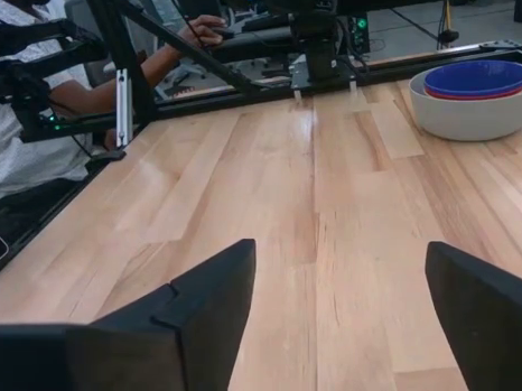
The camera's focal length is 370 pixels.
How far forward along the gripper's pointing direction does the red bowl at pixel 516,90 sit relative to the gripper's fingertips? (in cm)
33.5 cm
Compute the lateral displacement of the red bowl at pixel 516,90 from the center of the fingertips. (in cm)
right by 22.2 cm
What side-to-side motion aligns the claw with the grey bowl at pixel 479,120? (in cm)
right by 18.1 cm
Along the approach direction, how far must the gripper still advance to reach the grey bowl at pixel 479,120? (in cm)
32.7 cm
